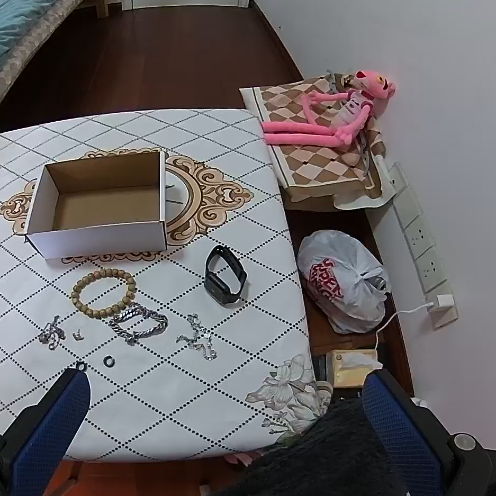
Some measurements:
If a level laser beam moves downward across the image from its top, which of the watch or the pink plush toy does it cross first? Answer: the pink plush toy
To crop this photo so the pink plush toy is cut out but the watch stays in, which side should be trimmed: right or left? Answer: right
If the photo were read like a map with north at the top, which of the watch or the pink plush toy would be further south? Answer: the watch
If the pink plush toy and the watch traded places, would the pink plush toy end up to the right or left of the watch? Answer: left
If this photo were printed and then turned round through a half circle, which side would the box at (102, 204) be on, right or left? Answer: right
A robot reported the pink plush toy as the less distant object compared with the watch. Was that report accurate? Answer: no
